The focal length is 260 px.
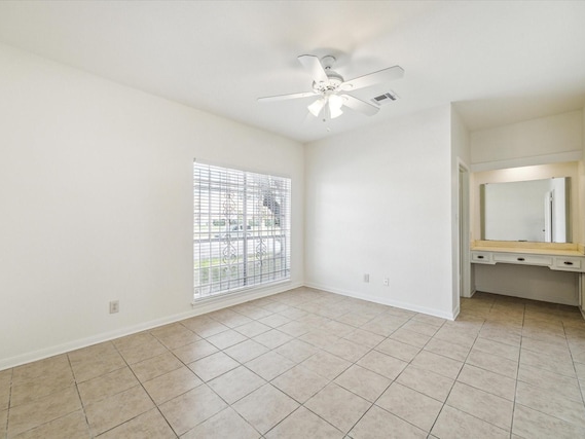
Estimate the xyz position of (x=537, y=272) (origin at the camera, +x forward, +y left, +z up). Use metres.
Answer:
(4.00, -3.68, -0.80)

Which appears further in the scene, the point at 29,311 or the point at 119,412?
the point at 29,311

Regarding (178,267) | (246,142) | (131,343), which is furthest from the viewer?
(246,142)

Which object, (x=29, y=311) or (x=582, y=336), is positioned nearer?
(x=29, y=311)

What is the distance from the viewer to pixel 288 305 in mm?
3818

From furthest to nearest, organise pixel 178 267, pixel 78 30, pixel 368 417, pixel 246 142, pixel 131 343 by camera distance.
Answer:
1. pixel 246 142
2. pixel 178 267
3. pixel 131 343
4. pixel 78 30
5. pixel 368 417

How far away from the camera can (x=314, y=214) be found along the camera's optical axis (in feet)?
15.9

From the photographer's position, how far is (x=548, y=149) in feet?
12.1

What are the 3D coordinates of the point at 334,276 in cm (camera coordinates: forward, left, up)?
(451, -72, -96)

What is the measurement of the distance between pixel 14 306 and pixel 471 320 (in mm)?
4692

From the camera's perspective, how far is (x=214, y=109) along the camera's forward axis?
3462 millimetres

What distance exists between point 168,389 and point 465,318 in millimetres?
3369

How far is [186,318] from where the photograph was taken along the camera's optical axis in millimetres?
3331

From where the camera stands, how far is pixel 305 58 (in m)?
1.94

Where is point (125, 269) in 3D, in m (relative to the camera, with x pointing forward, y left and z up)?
(2.86, 1.81, -0.54)

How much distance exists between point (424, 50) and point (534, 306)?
3.78 m

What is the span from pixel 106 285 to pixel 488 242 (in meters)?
5.48

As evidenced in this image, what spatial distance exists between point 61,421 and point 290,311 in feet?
7.92

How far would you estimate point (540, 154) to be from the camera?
3749 millimetres

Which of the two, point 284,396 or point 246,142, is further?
point 246,142

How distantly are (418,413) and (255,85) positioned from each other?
3.15 meters

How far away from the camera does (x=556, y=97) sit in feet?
10.1

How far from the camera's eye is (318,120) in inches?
152
